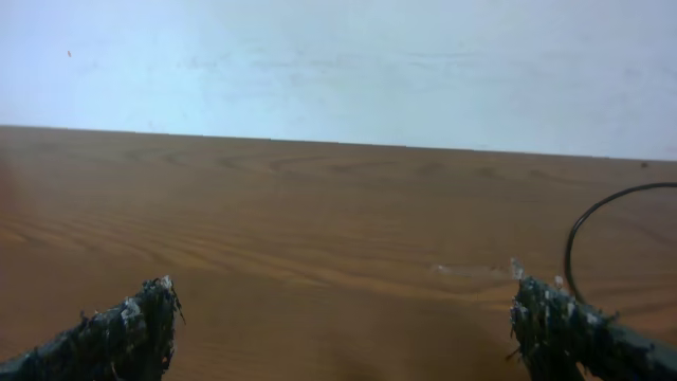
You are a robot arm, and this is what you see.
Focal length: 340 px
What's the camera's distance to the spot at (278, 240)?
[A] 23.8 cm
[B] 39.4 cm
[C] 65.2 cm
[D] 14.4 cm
B
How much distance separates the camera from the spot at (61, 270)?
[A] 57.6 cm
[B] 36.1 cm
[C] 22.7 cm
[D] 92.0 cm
B
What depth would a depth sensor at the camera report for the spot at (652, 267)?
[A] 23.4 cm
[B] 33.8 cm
B
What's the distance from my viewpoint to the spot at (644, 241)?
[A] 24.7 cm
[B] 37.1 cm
B
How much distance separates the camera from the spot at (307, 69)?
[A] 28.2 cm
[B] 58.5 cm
B
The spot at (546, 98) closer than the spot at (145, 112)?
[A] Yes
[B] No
A
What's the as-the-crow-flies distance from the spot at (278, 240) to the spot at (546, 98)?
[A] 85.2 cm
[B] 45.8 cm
B
